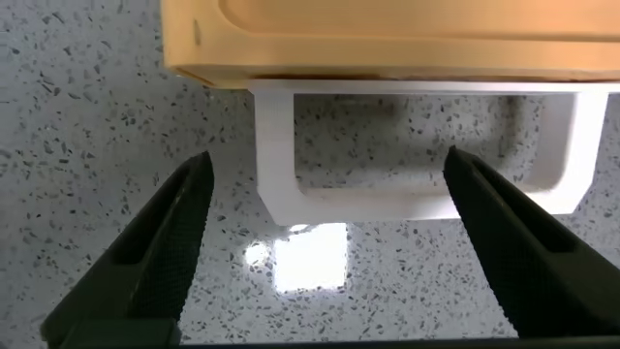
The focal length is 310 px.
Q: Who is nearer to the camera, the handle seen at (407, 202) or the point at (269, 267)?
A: The handle seen at (407, 202).
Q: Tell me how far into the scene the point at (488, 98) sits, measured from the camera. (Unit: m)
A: 0.17 m.
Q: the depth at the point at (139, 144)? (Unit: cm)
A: 15 cm.
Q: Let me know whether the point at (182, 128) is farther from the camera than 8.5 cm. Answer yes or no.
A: Yes.
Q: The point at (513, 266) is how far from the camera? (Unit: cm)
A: 8 cm.
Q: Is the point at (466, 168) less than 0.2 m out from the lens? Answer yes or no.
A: Yes.
